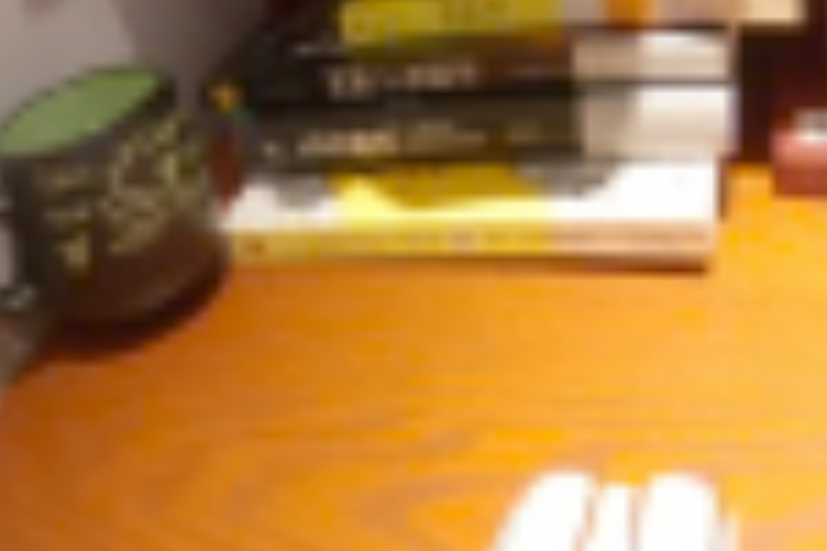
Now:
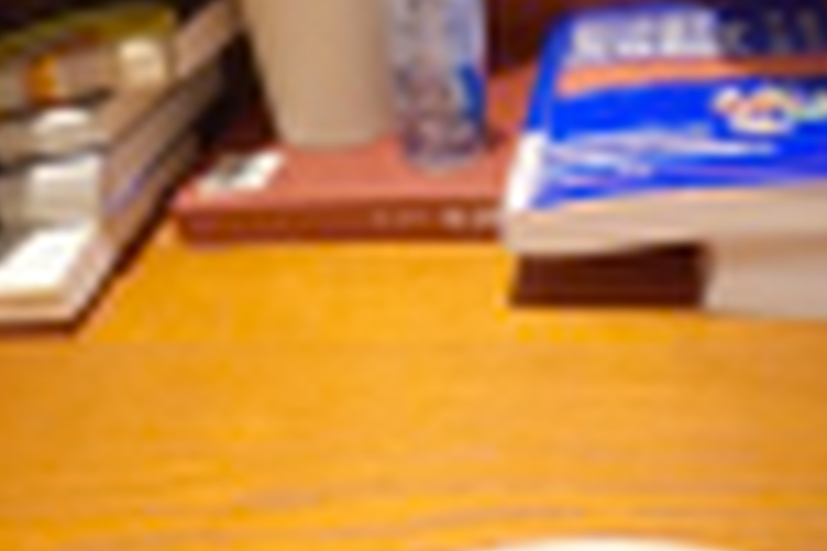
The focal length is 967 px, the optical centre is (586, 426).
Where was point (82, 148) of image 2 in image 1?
[699, 79]
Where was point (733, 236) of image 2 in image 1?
out of view
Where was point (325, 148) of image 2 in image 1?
out of view
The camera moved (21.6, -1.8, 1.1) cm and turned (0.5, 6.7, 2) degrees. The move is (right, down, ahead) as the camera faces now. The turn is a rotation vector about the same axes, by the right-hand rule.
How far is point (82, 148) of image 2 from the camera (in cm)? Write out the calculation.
In image 1: (699, 79)
Lens distortion: too large to triangulate
Depth ≈ 36.5 cm
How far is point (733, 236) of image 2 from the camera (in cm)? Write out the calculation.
In image 1: out of view, so can't triangulate
Depth ≈ 33.4 cm
